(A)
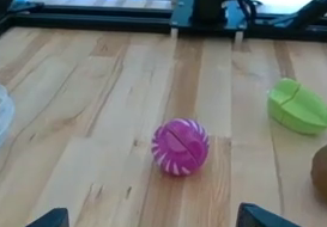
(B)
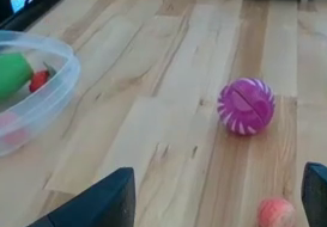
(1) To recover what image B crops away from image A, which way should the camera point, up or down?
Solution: up
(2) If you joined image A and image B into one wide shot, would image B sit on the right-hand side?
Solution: no
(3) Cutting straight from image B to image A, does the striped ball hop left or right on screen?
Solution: left
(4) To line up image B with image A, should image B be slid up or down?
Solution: down
